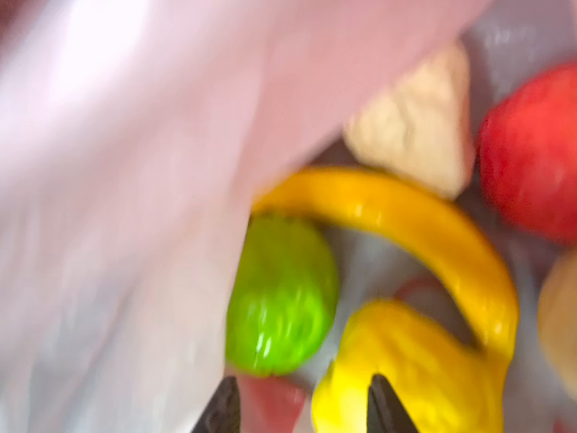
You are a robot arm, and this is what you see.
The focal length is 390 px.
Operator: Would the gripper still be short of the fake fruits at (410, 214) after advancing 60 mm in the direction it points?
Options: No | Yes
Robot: Yes
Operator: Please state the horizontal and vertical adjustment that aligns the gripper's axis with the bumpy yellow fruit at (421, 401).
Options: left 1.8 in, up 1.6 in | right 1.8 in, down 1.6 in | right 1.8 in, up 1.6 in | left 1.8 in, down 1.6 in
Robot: right 1.8 in, down 1.6 in
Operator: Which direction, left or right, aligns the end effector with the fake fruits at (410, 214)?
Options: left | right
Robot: right
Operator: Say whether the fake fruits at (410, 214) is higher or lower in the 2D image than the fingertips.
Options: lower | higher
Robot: higher
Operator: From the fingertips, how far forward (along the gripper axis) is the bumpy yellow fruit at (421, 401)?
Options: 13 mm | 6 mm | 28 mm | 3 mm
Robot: 28 mm
